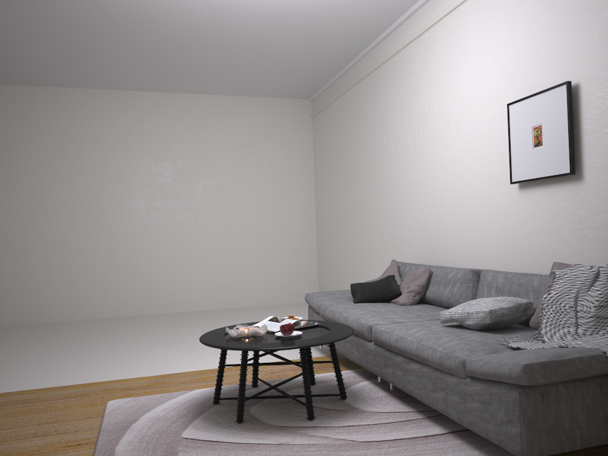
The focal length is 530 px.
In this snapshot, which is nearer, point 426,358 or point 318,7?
point 426,358

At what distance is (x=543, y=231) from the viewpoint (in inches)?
140

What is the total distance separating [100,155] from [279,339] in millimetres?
5467

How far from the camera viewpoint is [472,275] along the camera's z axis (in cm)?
376

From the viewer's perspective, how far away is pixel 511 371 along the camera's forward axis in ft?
6.90

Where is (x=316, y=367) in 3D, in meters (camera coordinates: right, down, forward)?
(-0.07, 1.09, 4.10)

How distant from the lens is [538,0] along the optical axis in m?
3.53

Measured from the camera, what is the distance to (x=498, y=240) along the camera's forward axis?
13.2 feet

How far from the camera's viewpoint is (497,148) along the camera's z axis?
399 cm

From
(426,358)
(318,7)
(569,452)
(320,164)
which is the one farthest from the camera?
(320,164)

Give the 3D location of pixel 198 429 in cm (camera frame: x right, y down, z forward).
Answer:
(-68, 108, 282)

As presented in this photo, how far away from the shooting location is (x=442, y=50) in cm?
468

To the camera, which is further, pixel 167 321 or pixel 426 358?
pixel 167 321

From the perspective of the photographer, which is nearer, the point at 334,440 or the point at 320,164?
the point at 334,440

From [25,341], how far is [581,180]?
224 inches

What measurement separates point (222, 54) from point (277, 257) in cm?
321

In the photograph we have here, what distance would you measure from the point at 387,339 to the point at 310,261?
5.16 m

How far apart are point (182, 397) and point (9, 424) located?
3.19 ft

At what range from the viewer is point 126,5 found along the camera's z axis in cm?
482

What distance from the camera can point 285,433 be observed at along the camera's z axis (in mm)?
2726

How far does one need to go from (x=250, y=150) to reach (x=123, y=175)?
186 centimetres

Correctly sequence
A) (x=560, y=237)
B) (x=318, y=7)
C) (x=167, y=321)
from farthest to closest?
(x=167, y=321), (x=318, y=7), (x=560, y=237)

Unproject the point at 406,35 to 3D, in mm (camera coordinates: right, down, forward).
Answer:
(818, -1940, 5296)
